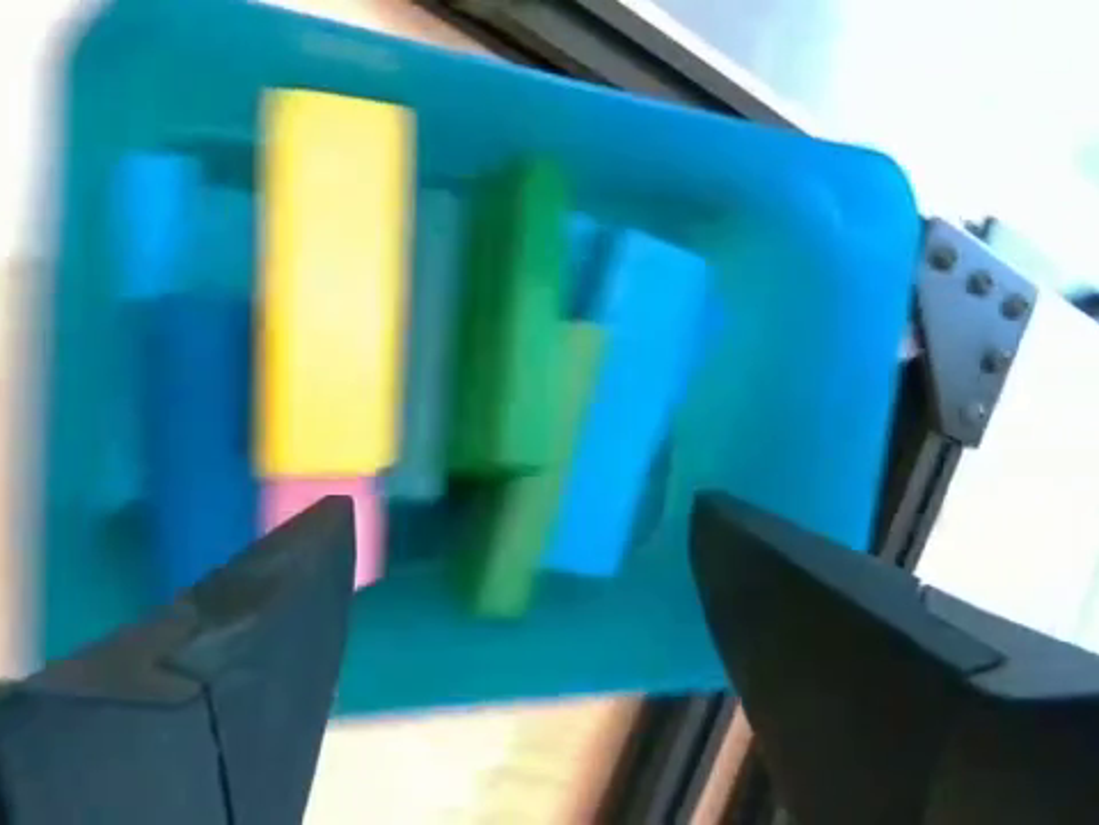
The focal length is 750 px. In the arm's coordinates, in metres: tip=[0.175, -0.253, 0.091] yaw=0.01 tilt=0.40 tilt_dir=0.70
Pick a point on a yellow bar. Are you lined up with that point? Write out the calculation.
Yellow bar: at (328, 273)
Where the gripper would land: (410, 468)
Error right in the picture ≈ -0.020 m
Error up in the picture ≈ 0.041 m
Picture right, in the arm's axes = (cos(yaw), sin(yaw)) = (cos(0.01), sin(0.01)) = (1.000, 0.010)
Picture up, in the arm's axes = (-sin(yaw), cos(yaw)) = (-0.010, 1.000)
Move = error right × picture right + error up × picture up = -0.020 × (1.000, 0.010) + 0.041 × (-0.010, 1.000) = (-0.020, 0.041) m
New position = tip + move = (0.175, -0.253) + (-0.020, 0.041) = (0.155, -0.212) m
Distance to move = √((-0.020)² + 0.041²) = 0.046 m
Lined up (within 0.02 m)? 0.046 ≥ 0.02, so no
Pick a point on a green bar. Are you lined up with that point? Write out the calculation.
Green bar: at (514, 344)
Where the gripper would land: (410, 468)
Error right in the picture ≈ 0.024 m
Error up in the picture ≈ 0.027 m
Picture right, in the arm's axes = (cos(yaw), sin(yaw)) = (cos(0.01), sin(0.01)) = (1.000, 0.010)
Picture up, in the arm's axes = (-sin(yaw), cos(yaw)) = (-0.010, 1.000)
Move = error right × picture right + error up × picture up = 0.024 × (1.000, 0.010) + 0.027 × (-0.010, 1.000) = (0.024, 0.027) m
New position = tip + move = (0.175, -0.253) + (0.024, 0.027) = (0.199, -0.226) m
Distance to move = √(0.024² + 0.027²) = 0.036 m
Lined up (within 0.02 m)? 0.036 ≥ 0.02, so no
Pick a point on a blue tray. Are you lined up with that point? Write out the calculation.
Blue tray: at (472, 138)
Where the gripper would land: (410, 468)
Error right in the picture ≈ 0.014 m
Error up in the picture ≈ 0.071 m
Picture right, in the arm's axes = (cos(yaw), sin(yaw)) = (cos(0.01), sin(0.01)) = (1.000, 0.010)
Picture up, in the arm's axes = (-sin(yaw), cos(yaw)) = (-0.010, 1.000)
Move = error right × picture right + error up × picture up = 0.014 × (1.000, 0.010) + 0.071 × (-0.010, 1.000) = (0.013, 0.071) m
New position = tip + move = (0.175, -0.253) + (0.013, 0.071) = (0.188, -0.182) m
Distance to move = √(0.013² + 0.071²) = 0.072 m
Lined up (within 0.02 m)? 0.072 ≥ 0.02, so no
